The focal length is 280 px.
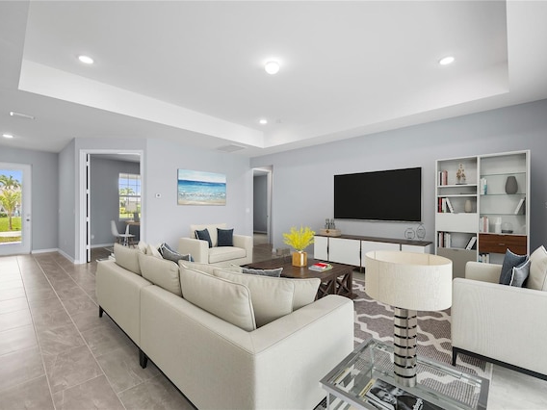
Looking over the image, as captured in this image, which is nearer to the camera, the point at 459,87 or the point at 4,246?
the point at 459,87

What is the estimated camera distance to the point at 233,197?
714cm

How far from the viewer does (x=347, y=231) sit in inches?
221

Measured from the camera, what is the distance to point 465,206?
4.06m

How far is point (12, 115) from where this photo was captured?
4.12 meters

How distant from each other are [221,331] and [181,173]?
5.13 meters

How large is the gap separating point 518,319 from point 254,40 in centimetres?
311

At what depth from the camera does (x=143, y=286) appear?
2.07 m

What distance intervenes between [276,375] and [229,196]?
5962 mm

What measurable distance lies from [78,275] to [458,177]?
6.17 m

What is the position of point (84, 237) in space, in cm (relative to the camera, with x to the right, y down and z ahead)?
(-380, 65, 557)

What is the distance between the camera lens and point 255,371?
117 cm

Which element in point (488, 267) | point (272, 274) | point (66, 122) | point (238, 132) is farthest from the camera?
point (238, 132)

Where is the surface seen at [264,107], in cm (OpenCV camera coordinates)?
(-15, -162, 463)

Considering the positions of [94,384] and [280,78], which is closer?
[94,384]

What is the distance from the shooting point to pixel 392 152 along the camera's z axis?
16.3 ft

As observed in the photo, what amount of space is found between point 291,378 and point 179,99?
421 cm

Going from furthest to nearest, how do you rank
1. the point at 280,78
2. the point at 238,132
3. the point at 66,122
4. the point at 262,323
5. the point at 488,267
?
the point at 238,132 > the point at 66,122 > the point at 280,78 > the point at 488,267 > the point at 262,323

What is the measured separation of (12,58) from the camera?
2.58 m

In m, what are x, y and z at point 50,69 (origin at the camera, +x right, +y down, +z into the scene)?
(-2.70, -1.64, 3.36)

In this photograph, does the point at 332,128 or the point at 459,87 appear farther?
the point at 332,128

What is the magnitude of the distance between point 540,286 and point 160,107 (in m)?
4.90

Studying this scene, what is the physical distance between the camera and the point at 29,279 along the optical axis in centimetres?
435
